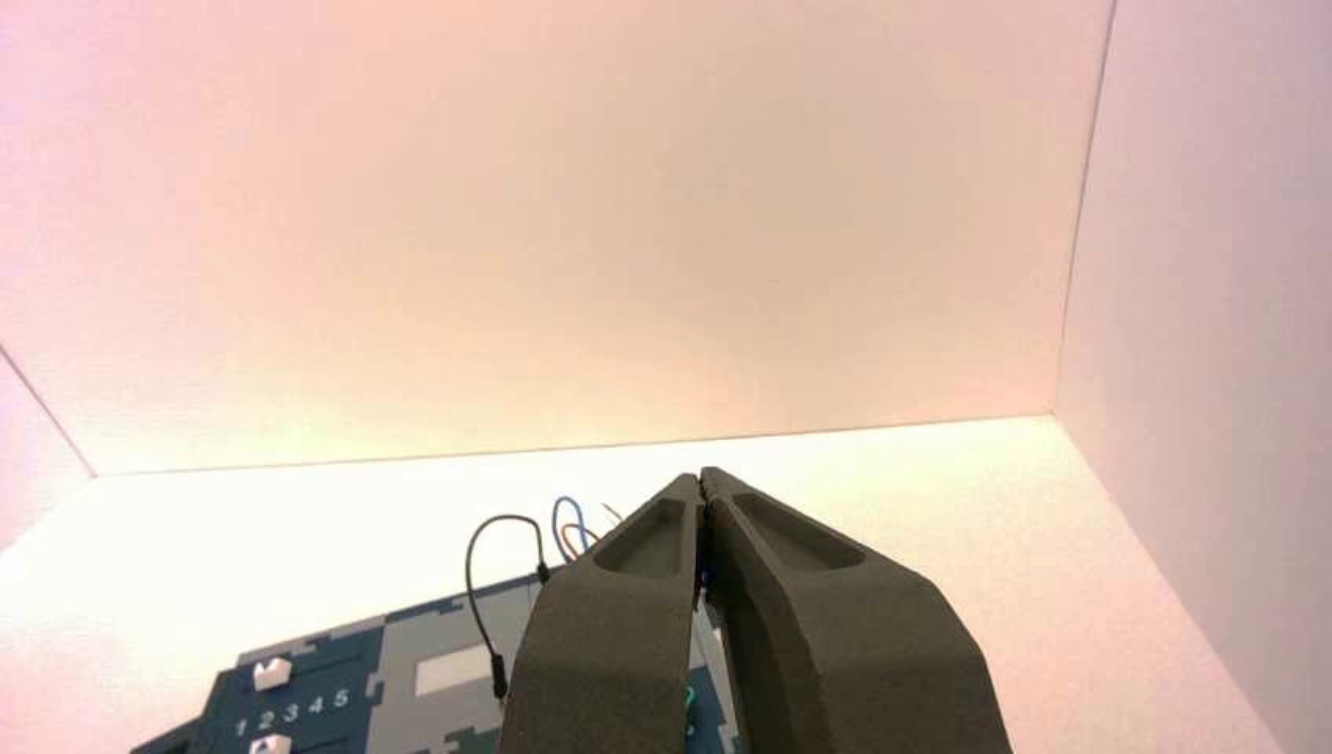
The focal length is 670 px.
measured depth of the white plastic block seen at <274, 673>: 41.2 cm.
